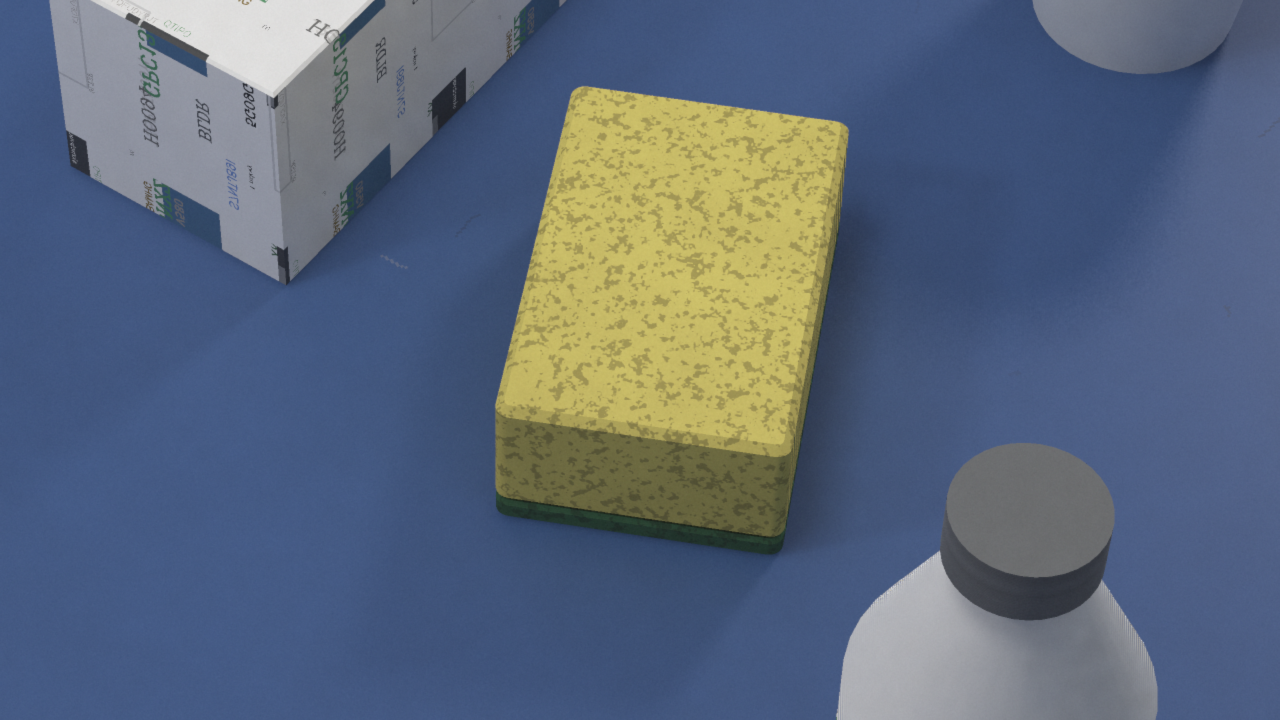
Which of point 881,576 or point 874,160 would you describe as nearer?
point 881,576

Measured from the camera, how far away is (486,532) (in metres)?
0.906

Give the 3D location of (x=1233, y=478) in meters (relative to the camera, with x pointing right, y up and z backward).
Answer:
(0.142, -0.028, -0.922)

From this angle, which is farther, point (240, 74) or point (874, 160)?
point (874, 160)

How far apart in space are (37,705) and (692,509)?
0.156 m

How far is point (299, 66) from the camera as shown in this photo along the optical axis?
35.64 inches

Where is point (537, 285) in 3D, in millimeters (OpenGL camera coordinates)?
(-24, 17, -902)

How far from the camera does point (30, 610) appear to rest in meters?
0.888

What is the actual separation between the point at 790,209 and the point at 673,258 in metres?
0.032

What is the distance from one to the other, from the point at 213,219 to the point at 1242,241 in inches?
10.11

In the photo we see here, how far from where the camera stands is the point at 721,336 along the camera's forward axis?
2.933 ft

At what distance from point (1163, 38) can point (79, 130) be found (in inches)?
10.90

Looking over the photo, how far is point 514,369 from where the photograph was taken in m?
0.886

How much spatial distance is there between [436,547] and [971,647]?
23.1cm

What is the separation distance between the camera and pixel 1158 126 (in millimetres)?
995

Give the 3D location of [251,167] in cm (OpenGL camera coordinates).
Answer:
(-9.3, 4.6, -92.5)

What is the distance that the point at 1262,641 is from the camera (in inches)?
35.13

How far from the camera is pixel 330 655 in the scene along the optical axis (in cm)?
88.3

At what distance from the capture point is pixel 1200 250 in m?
0.968

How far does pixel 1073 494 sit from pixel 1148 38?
32.5cm

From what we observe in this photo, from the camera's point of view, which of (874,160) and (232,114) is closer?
(232,114)
